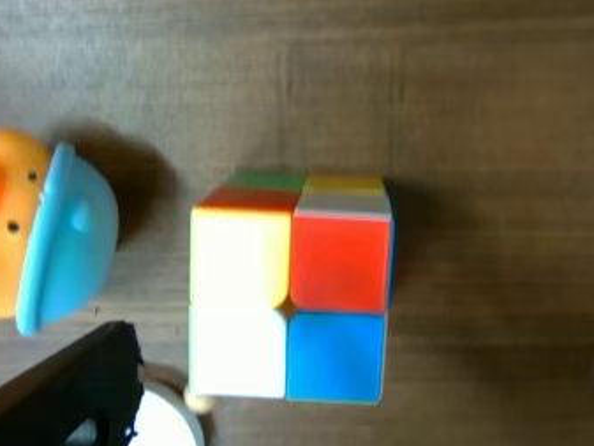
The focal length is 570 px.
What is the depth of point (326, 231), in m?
0.142
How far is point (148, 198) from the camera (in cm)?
19.2
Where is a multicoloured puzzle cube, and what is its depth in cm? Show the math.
Position in the image: (289, 231)
Endpoints: (192, 282), (389, 291)
Size in the image = sqrt((389 - 192)^2 + (291 - 282)^2) = 197 px
Real size: about 5.0 cm
Depth = focal length * real size / size in the image = 570 * 5.0 / 197 = 14.5 cm
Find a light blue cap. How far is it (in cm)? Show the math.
Position in the image: (71, 249)
Endpoints: (50, 321), (92, 168)
Size in the image = sqrt((92 - 50)^2 + (321 - 168)^2) = 159 px
Real size: about 4.4 cm
Depth = focal length * real size / size in the image = 570 * 4.4 / 159 = 15.8 cm
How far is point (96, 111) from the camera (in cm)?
18.8
